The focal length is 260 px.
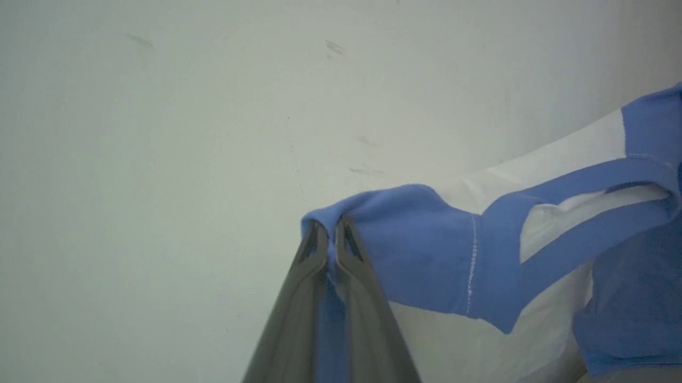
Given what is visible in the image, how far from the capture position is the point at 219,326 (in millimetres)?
194

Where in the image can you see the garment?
(427,256)

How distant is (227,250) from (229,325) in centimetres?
6.2

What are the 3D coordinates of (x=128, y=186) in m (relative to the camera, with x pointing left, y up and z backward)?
(0.127, 0.000, -0.157)

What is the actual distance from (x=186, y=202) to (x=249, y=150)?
0.052 metres

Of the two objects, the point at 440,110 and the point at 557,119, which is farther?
the point at 557,119

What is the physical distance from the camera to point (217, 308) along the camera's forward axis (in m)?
0.190

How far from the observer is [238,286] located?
0.190 metres

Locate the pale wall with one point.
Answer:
(160, 133)

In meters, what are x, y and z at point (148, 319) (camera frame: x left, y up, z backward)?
(0.131, -0.093, -0.178)

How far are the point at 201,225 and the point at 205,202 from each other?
0.052ft

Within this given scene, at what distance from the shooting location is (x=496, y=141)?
0.728 ft

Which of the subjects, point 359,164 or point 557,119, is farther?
point 557,119

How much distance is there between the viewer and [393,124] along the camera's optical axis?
19.4 cm

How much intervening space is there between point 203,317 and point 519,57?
0.318 m

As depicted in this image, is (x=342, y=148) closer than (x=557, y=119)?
Yes

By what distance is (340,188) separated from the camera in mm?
193

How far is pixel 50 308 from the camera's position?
0.522ft

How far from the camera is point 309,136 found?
17.9cm
